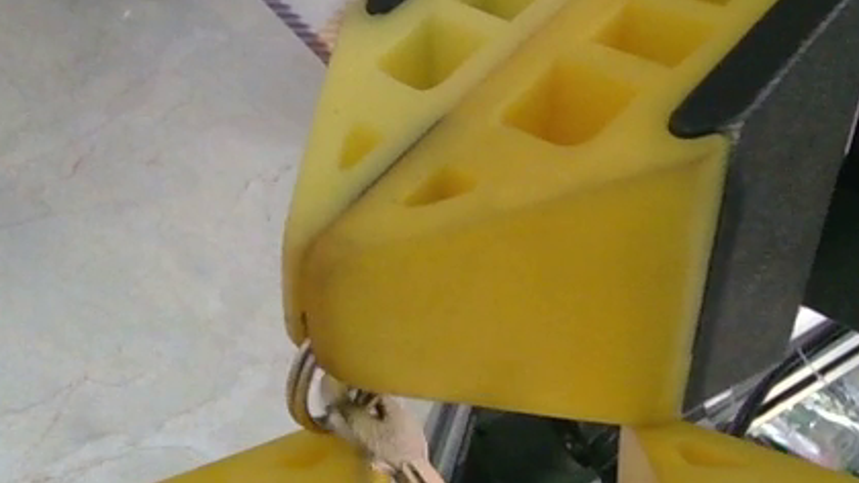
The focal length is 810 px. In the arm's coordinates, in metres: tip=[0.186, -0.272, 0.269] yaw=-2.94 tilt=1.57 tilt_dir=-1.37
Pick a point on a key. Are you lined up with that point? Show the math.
Key: pixel (391, 449)
Where the gripper would land, going straight down: (504, 458)
Gap right in the picture ~ -0.013 m
Gap up in the picture ~ -0.004 m
Picture right, in the arm's axes = (cos(yaw), sin(yaw)) = (cos(-2.94), sin(-2.94)) = (-0.980, -0.200)
Picture up, in the arm's axes = (-sin(yaw), cos(yaw)) = (0.200, -0.980)
Move = gap right * picture right + gap up * picture up = -0.013 * (-0.980, -0.200) + (-0.004) * (0.200, -0.980) = (0.012, 0.007) m
New position = tip + move = (0.186, -0.272) + (0.012, 0.007) = (0.198, -0.265) m
Length of the move = sqrt(0.012**2 + 0.007**2) = 0.014 m
Lined up (within 0.02 m)? 0.014 < 0.02, so yes
